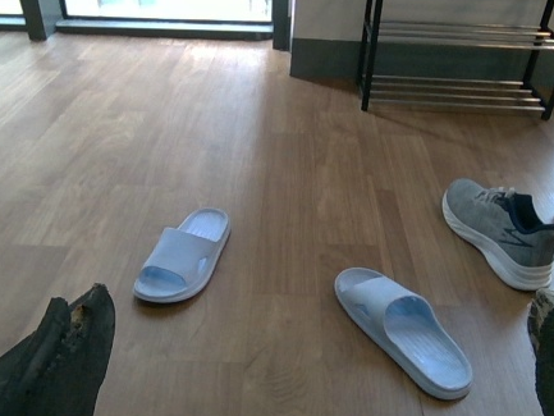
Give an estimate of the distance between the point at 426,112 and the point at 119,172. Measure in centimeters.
Somewhere around 78.8cm.
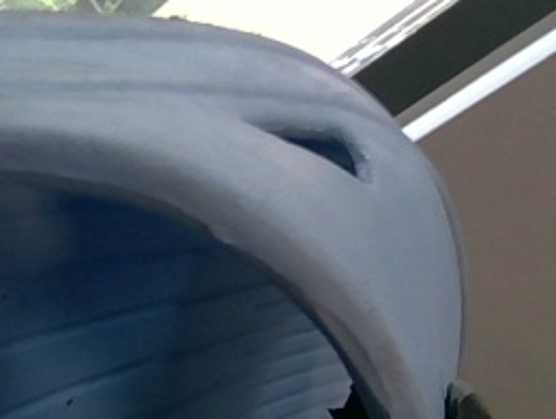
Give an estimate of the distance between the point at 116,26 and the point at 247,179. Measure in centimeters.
Somewhere around 2.5cm.
